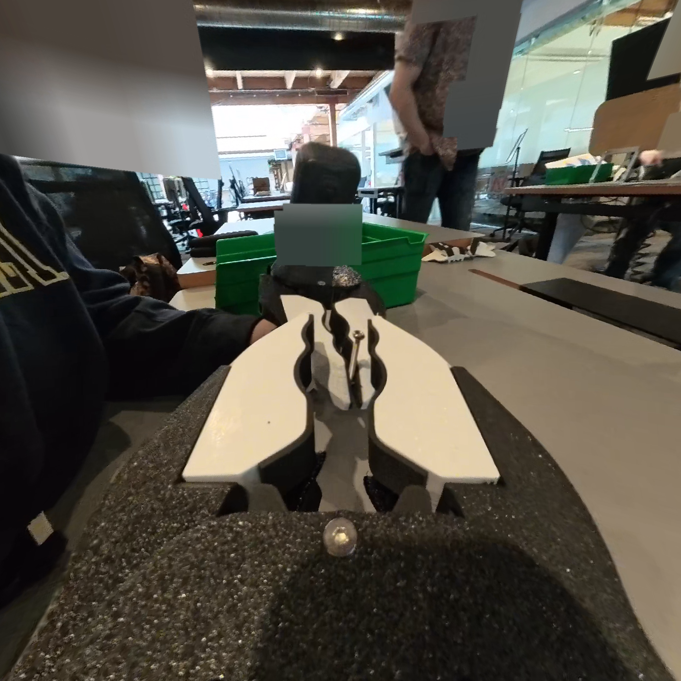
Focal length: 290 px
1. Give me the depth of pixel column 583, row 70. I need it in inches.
132.4 inches.
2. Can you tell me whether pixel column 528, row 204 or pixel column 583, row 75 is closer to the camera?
Pixel column 528, row 204.
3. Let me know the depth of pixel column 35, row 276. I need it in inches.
7.7 inches.
